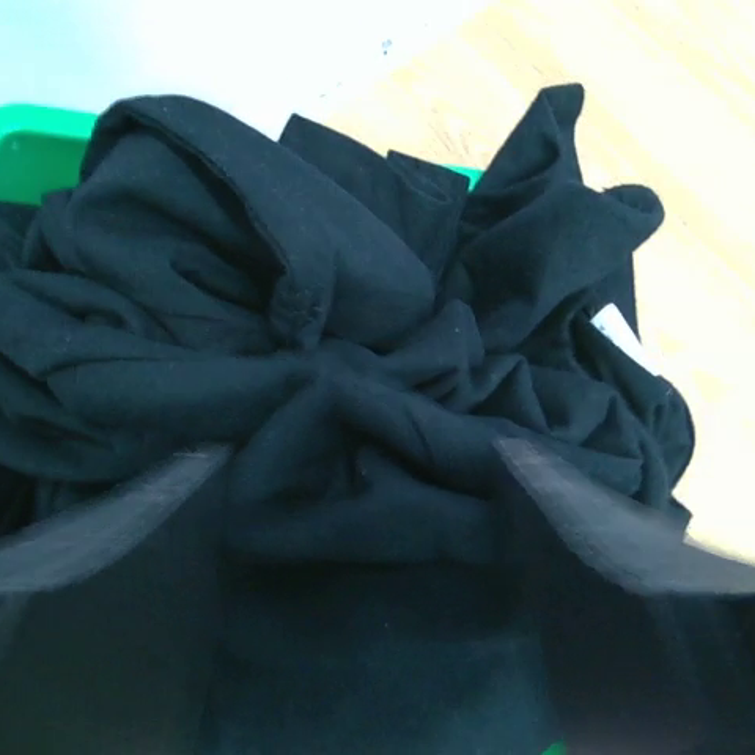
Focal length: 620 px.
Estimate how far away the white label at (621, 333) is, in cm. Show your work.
Actual span ≈ 2.8 cm
Edge pixels: (599, 311), (654, 365)
Span in pixels = √((654 − 599)² + (365 − 311)²) = 77 px
Distance from the camera = focal length × actual span / span in pixels = 620 × 2.8 / 77 = 22.5 cm
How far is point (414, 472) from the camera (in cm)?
13.9
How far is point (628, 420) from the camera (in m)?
0.198
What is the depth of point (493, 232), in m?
0.215
